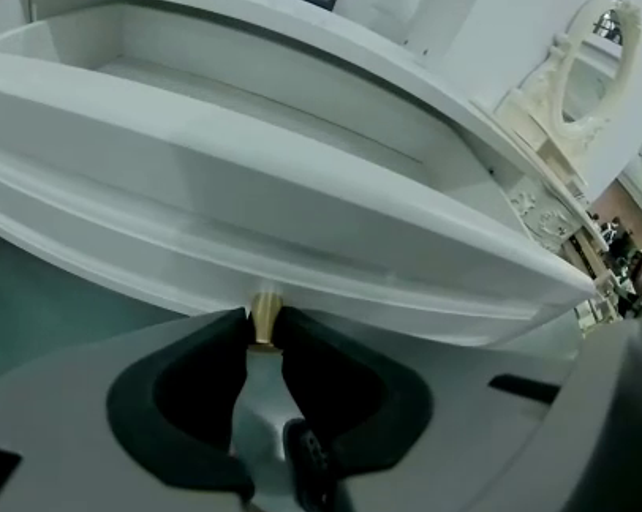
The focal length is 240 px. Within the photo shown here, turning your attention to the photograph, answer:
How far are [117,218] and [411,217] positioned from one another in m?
0.13

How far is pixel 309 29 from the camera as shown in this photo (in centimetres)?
12.5

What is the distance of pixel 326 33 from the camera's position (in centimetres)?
13.0

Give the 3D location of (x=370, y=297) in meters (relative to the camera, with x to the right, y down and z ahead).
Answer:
(0.025, 0.021, 0.126)

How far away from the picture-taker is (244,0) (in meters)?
0.10

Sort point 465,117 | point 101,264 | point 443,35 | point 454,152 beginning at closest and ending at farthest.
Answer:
point 101,264, point 465,117, point 454,152, point 443,35

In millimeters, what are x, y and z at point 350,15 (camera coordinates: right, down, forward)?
(126, -657, 470)

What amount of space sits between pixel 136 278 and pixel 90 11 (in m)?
0.30

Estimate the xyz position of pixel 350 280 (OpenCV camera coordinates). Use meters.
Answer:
(0.014, 0.012, 0.120)

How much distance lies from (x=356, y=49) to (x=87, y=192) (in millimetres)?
201

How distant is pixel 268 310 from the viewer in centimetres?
10.8

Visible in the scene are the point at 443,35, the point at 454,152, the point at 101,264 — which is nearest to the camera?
the point at 101,264

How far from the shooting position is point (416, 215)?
0.10 metres

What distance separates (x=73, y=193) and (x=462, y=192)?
409mm

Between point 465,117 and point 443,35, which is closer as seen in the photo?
point 465,117

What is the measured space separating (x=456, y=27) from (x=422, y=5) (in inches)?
8.15

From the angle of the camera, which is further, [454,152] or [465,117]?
[454,152]

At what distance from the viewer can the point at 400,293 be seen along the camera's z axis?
5.22 inches

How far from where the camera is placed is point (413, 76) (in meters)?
0.16

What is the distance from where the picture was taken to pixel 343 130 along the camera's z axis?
0.914ft

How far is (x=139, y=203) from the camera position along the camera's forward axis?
3.17 inches

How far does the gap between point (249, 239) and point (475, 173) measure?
0.34 metres
